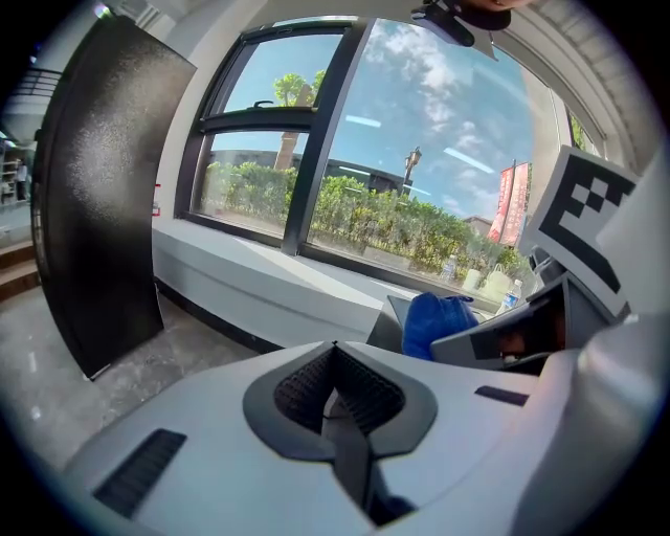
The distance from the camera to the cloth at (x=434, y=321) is 139mm.
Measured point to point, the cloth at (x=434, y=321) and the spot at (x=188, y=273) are 842mm apart.
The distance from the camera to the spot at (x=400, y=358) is 79mm.
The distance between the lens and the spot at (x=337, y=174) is 724mm.
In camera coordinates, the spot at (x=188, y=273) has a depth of 550mm.
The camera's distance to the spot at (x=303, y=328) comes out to 515mm.
